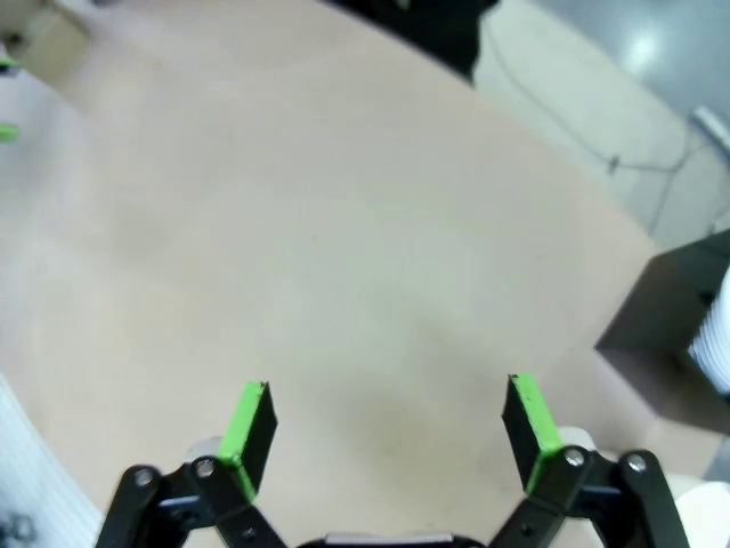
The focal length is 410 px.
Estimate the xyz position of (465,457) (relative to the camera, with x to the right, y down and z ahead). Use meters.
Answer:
(0.088, 0.151, 0.332)

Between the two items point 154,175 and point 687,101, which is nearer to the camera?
point 154,175

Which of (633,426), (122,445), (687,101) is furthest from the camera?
(687,101)

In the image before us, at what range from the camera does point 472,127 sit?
0.363 meters

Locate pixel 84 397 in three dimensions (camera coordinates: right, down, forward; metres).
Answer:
(-0.301, 0.123, 0.364)

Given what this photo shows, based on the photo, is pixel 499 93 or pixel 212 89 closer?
pixel 212 89

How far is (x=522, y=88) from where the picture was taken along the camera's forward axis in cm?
123.1

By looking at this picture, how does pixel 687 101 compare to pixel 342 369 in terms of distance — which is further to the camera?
pixel 687 101

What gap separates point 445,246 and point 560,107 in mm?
1187

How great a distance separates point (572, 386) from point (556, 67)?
1.340 metres

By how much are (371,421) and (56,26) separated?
1.881ft

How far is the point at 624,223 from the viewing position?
1.130ft

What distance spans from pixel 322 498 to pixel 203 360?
165mm

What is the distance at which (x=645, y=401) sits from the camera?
12.72 inches

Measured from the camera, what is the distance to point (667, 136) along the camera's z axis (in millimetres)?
1179

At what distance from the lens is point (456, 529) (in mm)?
324

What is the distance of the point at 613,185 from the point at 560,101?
1.108ft

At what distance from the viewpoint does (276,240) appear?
0.364 m

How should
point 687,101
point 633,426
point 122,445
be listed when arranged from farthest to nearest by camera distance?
point 687,101, point 122,445, point 633,426

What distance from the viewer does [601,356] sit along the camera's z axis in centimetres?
33.2

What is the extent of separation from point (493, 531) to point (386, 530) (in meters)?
0.099

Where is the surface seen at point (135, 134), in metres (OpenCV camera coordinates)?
(-0.252, -0.164, 0.388)

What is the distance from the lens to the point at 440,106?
0.367 metres
